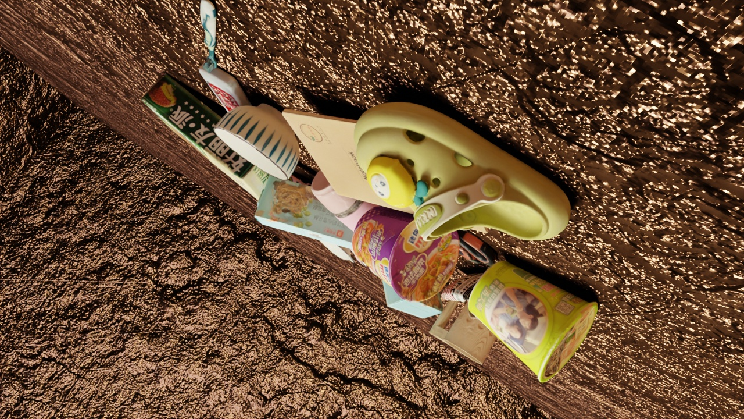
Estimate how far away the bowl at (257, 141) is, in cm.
71.1
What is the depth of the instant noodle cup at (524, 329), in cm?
65.0
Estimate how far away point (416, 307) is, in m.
1.01
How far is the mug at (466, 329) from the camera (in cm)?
102.5
